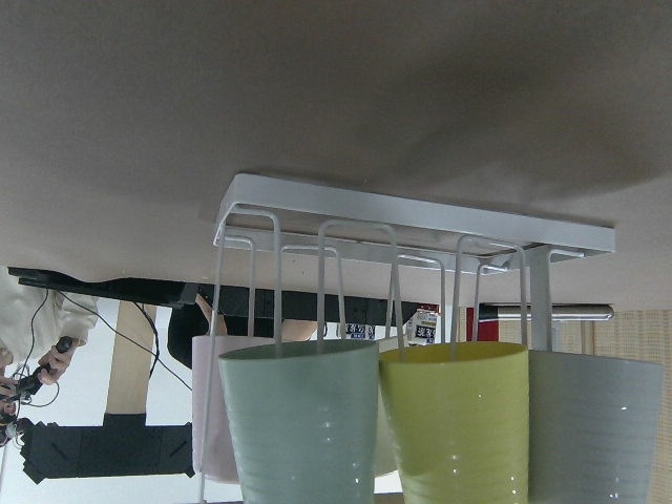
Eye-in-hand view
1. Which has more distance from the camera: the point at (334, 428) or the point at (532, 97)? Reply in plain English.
The point at (334, 428) is deeper.
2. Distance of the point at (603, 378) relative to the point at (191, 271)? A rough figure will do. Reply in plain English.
About 50cm apart.
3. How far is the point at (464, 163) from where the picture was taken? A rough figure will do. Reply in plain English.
Maybe 20cm.
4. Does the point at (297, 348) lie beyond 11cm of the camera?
yes
